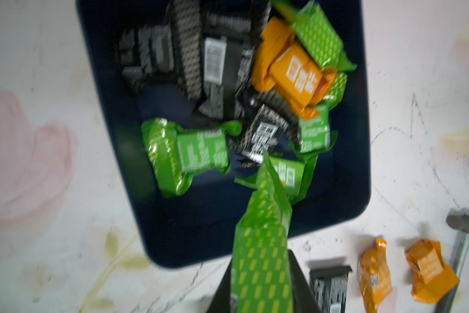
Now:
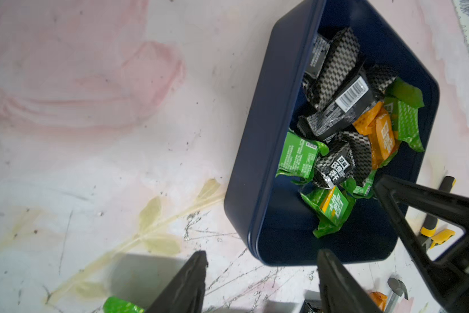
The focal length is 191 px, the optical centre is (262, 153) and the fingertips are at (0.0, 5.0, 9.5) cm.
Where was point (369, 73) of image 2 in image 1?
[249, 13]
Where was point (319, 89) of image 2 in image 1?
[184, 77]
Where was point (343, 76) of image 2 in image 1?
[197, 49]
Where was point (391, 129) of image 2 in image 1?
[307, 60]
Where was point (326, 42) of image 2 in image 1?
[162, 26]
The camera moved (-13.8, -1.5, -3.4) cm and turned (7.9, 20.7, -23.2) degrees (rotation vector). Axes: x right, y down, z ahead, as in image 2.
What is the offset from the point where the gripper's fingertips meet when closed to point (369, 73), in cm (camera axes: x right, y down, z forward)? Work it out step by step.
Match in image 1: (249, 13)
Lens distortion: small
Without the rotation = (249, 13) rotated by (-7.9, -20.7, 23.2) degrees = (232, 38)
Shift in x = 232 - 369 = -137 px
Pixels from centre = 232 - 262 = -30 px
Depth = (focal length · move right - pixels from centre · move ahead) / shift = (191 · (-13.8) - (-30) · (-3.4)) / (-137) = (-2635.8 - 102) / (-137) = -2737.8 / (-137) = 20.0 cm
Right of the camera ≈ 11.2 cm
Down from the camera ≈ -7.9 cm
From the fingertips = (right, down, depth) - fingertips = (11.2, -7.9, 20.0) - (0.0, 5.0, 9.5) = (11.2, -12.9, 10.5) cm
Is that point where the fingertips would close? no
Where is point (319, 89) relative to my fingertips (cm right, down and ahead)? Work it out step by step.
Match in image 1: (184, 77)
Lens distortion: small
Without the rotation = (184, 77) rotated by (-7.9, -20.7, 23.2) degrees = (137, 51)
Shift in x = 137 - 319 = -182 px
Pixels from centre = 137 - 262 = -125 px
Depth = (focal length · move right - pixels from centre · move ahead) / shift = (191 · (-13.8) - (-125) · (-3.4)) / (-182) = (-2635.8 - 425) / (-182) = -3060.8 / (-182) = 16.8 cm
Right of the camera ≈ 5.0 cm
Down from the camera ≈ -5.3 cm
From the fingertips = (right, down, depth) - fingertips = (5.0, -5.3, 16.8) - (0.0, 5.0, 9.5) = (5.0, -10.3, 7.3) cm
Is that point where the fingertips would close? no
